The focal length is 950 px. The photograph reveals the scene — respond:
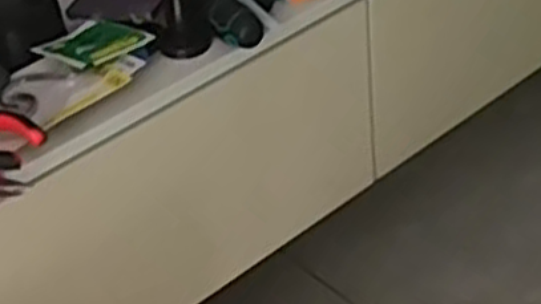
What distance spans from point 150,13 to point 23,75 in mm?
111

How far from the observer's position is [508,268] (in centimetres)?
117.1

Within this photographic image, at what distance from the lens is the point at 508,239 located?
120.5 centimetres

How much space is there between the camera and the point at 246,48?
0.75 meters

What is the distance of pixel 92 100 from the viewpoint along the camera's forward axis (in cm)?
68.1

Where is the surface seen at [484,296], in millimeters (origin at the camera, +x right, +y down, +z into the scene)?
(257, 174, 1145)

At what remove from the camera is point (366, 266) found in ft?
3.89

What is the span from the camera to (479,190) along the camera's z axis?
1.28 m

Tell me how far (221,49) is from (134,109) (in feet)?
0.29

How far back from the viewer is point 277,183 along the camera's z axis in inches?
36.18

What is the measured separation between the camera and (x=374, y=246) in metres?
1.20

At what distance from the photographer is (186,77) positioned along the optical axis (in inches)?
29.27

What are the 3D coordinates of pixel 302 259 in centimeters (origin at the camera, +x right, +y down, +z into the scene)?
(4.0, 13.4, 118.4)

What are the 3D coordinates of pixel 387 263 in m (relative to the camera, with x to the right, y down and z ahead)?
(0.146, 0.139, 1.186)
